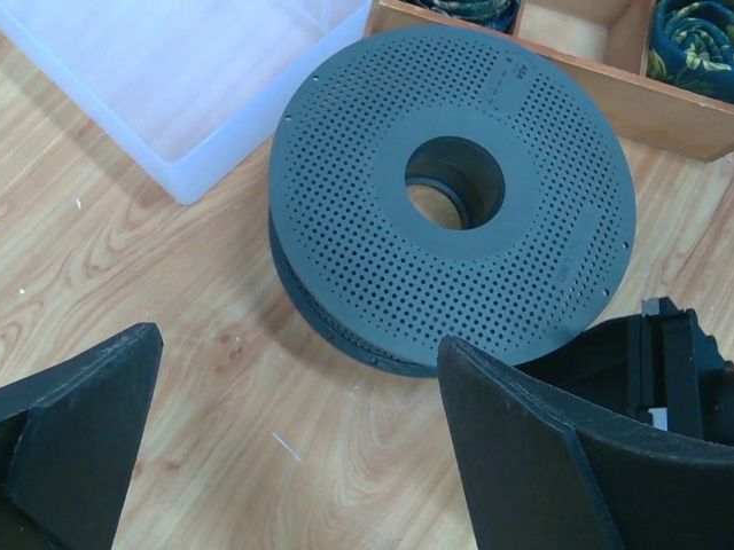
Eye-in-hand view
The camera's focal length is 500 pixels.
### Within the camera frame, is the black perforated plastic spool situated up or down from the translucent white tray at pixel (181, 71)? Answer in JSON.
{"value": "down"}

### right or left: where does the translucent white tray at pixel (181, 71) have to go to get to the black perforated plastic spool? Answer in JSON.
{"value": "right"}

